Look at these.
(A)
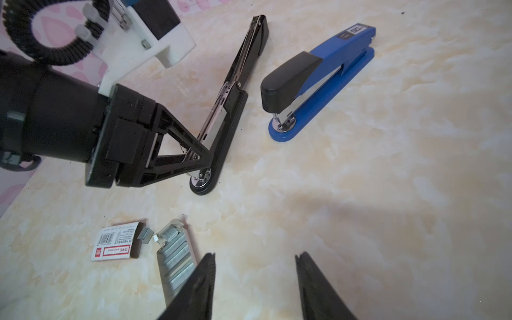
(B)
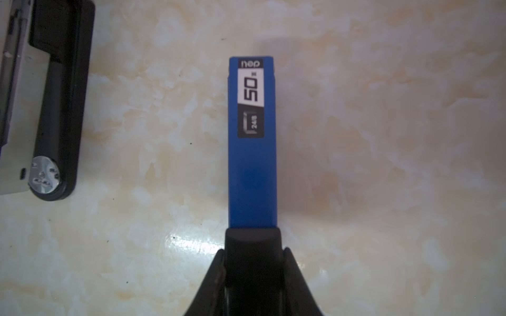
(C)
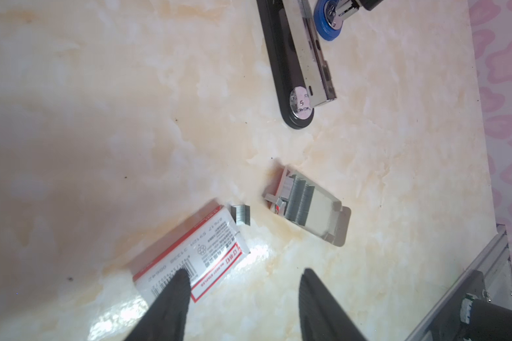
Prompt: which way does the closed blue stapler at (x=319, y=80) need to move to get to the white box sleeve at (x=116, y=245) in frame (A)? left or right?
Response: Left

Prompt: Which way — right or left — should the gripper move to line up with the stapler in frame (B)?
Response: Left

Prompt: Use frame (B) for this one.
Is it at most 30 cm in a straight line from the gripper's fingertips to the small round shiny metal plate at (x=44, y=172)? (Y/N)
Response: Y

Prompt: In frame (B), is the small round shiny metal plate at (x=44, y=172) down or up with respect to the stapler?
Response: Down

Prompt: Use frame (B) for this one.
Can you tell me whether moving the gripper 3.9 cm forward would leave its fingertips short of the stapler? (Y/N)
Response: Y

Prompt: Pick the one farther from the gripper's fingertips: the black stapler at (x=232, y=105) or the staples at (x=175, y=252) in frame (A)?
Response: The black stapler

